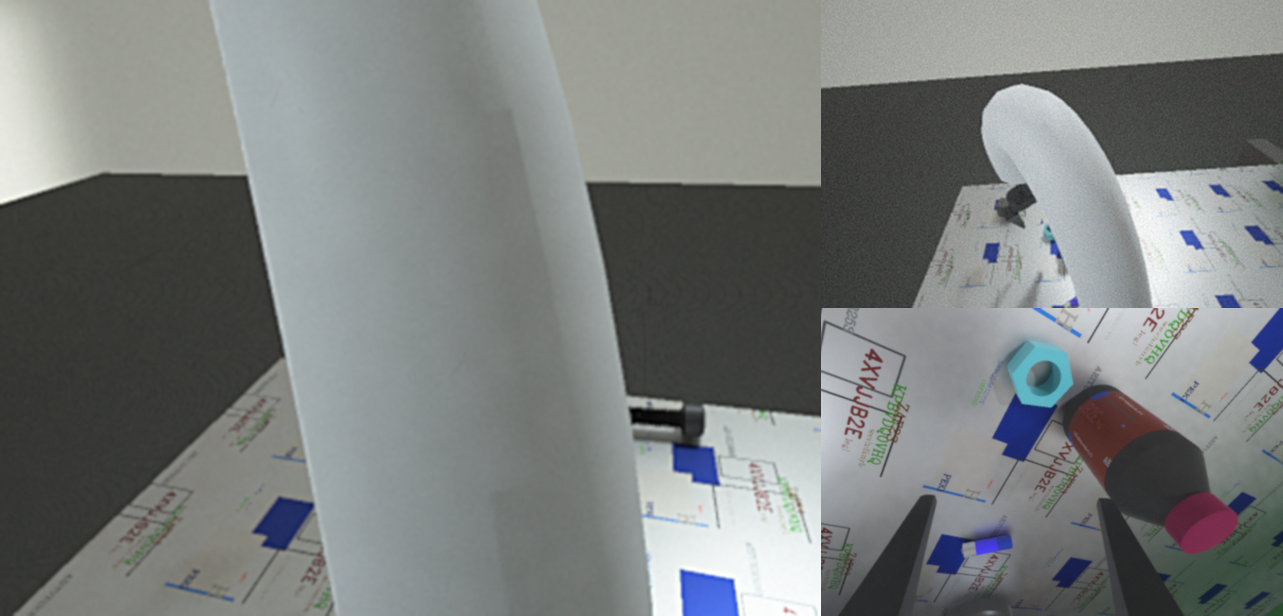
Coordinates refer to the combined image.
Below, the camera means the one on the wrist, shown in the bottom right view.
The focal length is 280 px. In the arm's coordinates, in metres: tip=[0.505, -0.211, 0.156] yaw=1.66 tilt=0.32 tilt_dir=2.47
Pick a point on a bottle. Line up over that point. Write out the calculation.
Bottle: at (1147, 467)
Spot straight below the gripper: (989, 408)
Offset right in the image ~ 0.073 m
Offset up in the image ~ 0.004 m
Image right, in the arm's axes = (cos(yaw), sin(yaw)) = (cos(1.66), sin(1.66)) = (-0.089, 0.996)
Image up, in the arm's axes = (-sin(yaw), cos(yaw)) = (-0.996, -0.089)
Move = offset right * image right + offset up * image up = 0.073 * (-0.089, 0.996) + 0.004 * (-0.996, -0.089) = (-0.010, 0.072) m
Target = tip + move = (0.505, -0.211) + (-0.010, 0.072) = (0.495, -0.139) m
Distance to move = sqrt((-0.010)**2 + 0.072**2) = 0.073 m
Lined up before the move (within 0.02 m)? 0.073 >= 0.02, so no
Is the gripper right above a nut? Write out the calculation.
Nut: at (1053, 383)
Spot straight below the gripper: (989, 408)
Offset right in the image ~ 0.046 m
Offset up in the image ~ 0.021 m
Image right, in the arm's axes = (cos(yaw), sin(yaw)) = (cos(1.66), sin(1.66)) = (-0.089, 0.996)
Image up, in the arm's axes = (-sin(yaw), cos(yaw)) = (-0.996, -0.089)
Move = offset right * image right + offset up * image up = 0.046 * (-0.089, 0.996) + 0.021 * (-0.996, -0.089) = (-0.025, 0.044) m
Target = tip + move = (0.505, -0.211) + (-0.025, 0.044) = (0.480, -0.167) m
Distance to move = sqrt((-0.025)**2 + 0.044**2) = 0.051 m
Lined up (within 0.02 m)? 0.051 >= 0.02, so no
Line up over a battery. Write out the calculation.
Battery: at (987, 546)
Spot straight below the gripper: (989, 408)
Offset right in the image ~ -0.009 m
Offset up in the image ~ -0.144 m
Image right, in the arm's axes = (cos(yaw), sin(yaw)) = (cos(1.66), sin(1.66)) = (-0.089, 0.996)
Image up, in the arm's axes = (-sin(yaw), cos(yaw)) = (-0.996, -0.089)
Move = offset right * image right + offset up * image up = -0.009 * (-0.089, 0.996) + (-0.144) * (-0.996, -0.089) = (0.144, 0.004) m
Target = tip + move = (0.505, -0.211) + (0.144, 0.004) = (0.649, -0.207) m
Distance to move = sqrt(0.144**2 + 0.004**2) = 0.144 m
Lined up before the move (within 0.02 m)? 0.144 >= 0.02, so no
